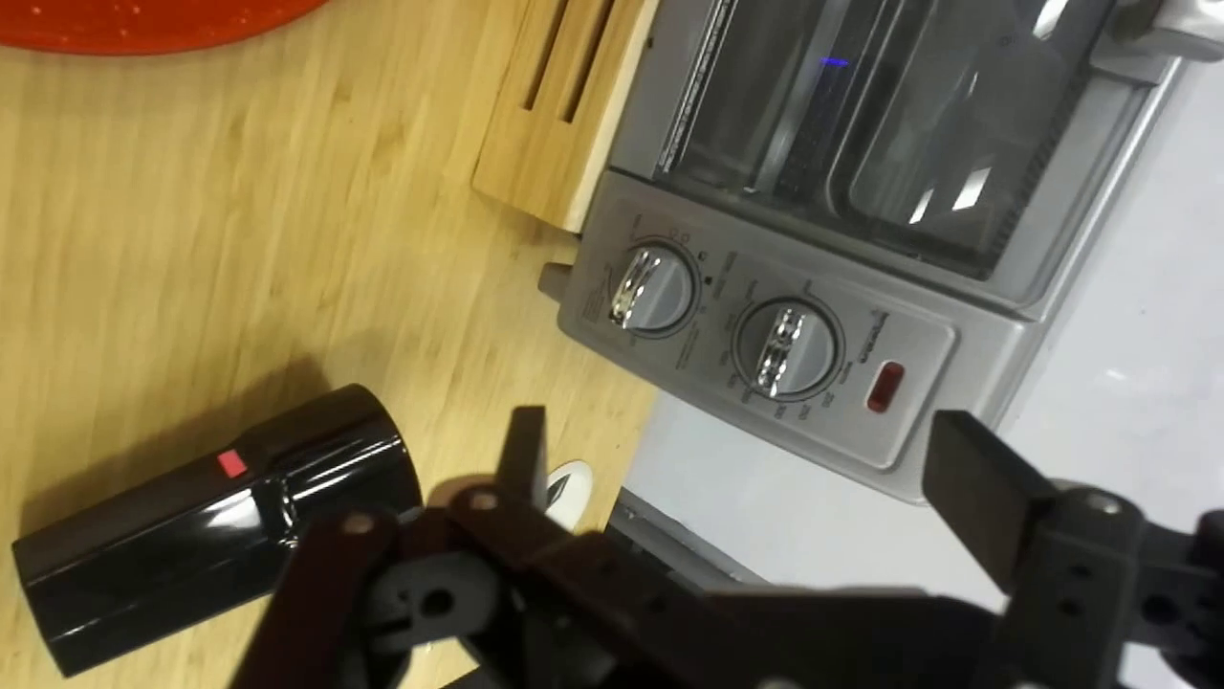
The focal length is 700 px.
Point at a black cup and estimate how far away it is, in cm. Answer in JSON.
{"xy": [221, 521], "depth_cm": 27.1}
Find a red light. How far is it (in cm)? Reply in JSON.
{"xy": [886, 386], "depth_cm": 27.1}
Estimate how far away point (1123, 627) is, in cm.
8.3
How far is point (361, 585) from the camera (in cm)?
9.4
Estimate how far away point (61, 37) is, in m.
0.191
